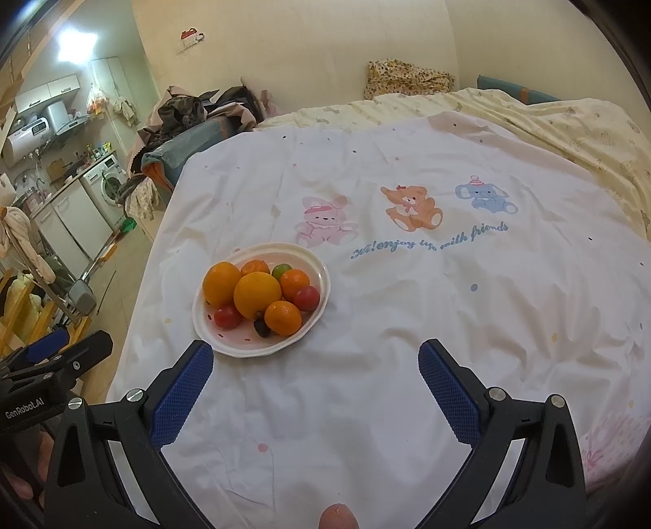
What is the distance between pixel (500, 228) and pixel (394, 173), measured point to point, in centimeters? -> 26.6
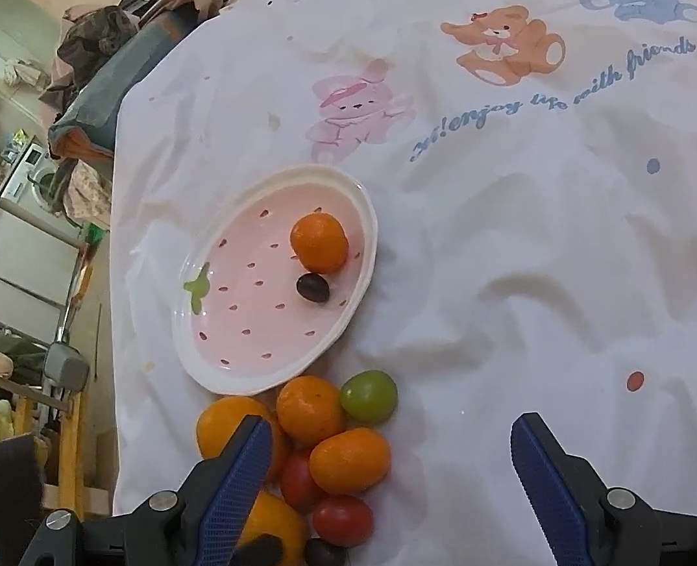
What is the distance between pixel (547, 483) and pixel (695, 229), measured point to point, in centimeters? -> 17.9
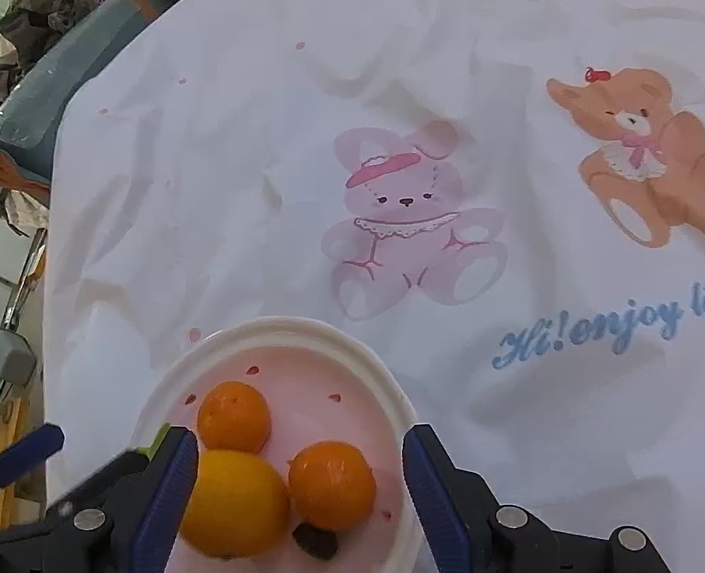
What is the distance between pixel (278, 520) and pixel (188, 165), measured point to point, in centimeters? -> 32.9
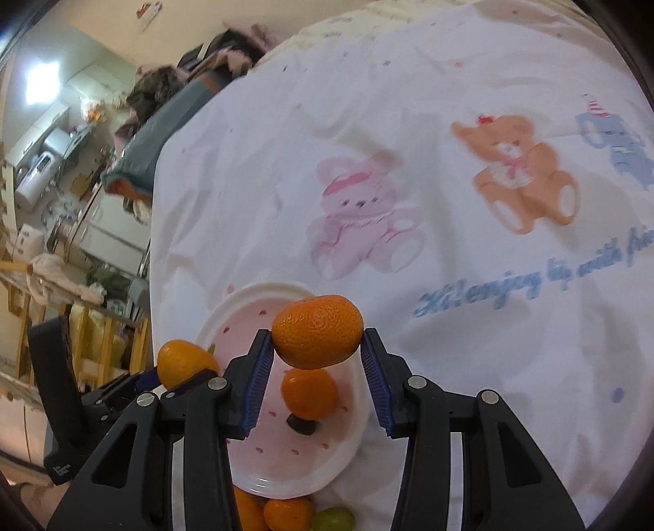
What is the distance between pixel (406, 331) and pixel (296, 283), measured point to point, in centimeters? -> 9.9
